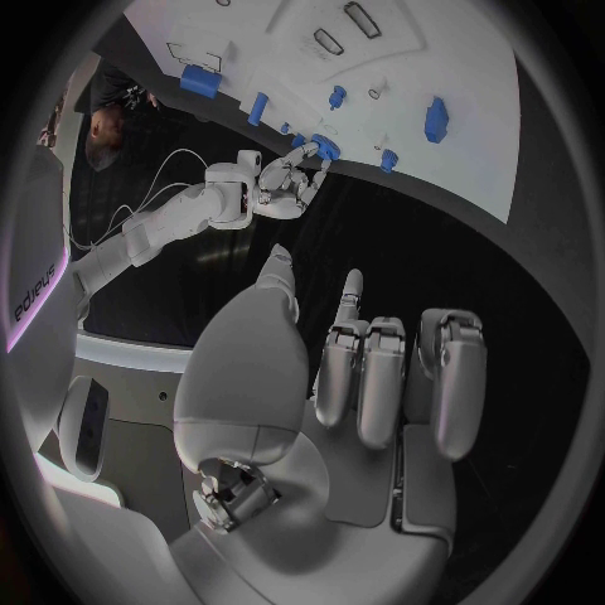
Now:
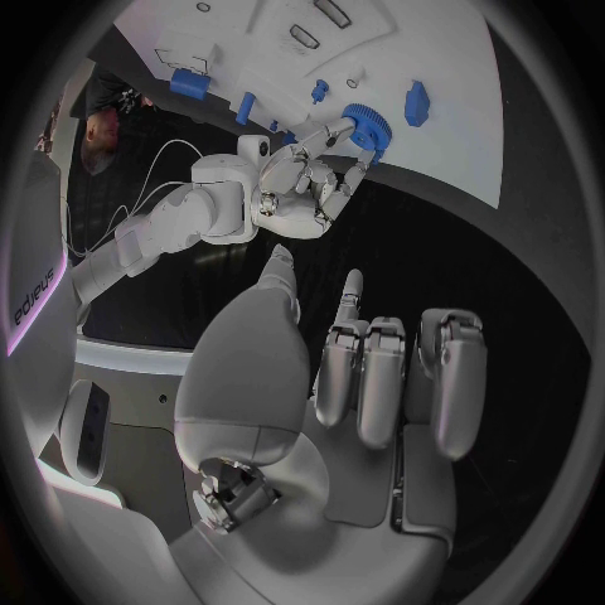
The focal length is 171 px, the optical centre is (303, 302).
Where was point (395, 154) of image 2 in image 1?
[407, 163]
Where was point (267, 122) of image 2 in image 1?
[278, 124]
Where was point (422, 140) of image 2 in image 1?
[435, 153]
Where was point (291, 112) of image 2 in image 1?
[304, 116]
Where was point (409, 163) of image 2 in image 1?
[419, 172]
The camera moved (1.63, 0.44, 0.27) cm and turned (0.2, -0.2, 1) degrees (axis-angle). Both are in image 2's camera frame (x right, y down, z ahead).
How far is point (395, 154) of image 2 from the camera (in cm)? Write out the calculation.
Match in image 1: (407, 163)
Lens distortion: too large to triangulate
Depth ~ 17.7 cm
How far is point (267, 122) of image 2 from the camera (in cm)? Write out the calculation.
Match in image 1: (278, 124)
Lens distortion: too large to triangulate
Depth ~ 24.5 cm
